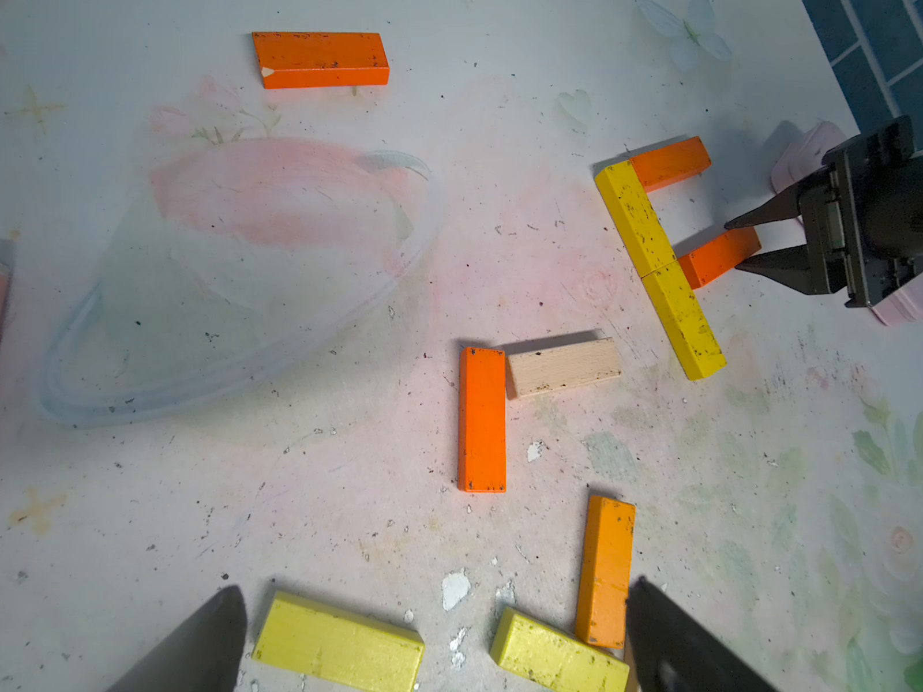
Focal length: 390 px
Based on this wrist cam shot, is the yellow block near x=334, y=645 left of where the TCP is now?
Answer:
Yes.
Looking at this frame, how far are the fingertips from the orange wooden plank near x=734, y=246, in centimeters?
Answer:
38.1 cm.
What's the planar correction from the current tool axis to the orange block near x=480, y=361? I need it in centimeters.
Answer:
2.9 cm to the right, 2.7 cm down.
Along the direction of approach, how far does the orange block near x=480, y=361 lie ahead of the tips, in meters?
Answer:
0.170 m.
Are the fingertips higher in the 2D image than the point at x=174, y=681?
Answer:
Yes.
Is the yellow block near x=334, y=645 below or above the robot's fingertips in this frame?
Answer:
Below.
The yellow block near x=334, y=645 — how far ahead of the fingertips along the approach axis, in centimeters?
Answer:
6.2 cm.
